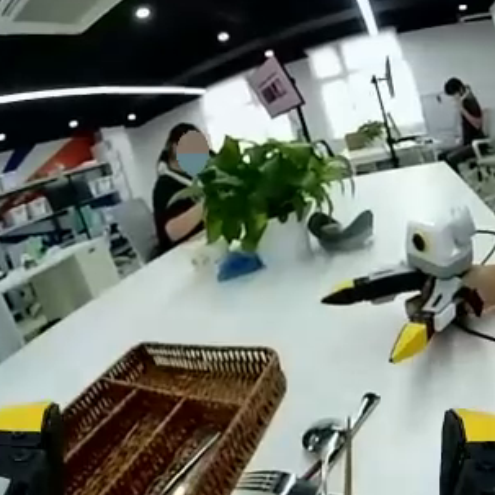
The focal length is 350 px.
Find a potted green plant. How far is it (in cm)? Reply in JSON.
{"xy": [260, 191], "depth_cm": 70.6}
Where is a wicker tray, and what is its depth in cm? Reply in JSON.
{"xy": [136, 423], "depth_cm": 38.1}
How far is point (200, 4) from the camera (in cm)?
274.1
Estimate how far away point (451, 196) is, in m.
0.948
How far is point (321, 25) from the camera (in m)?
3.743
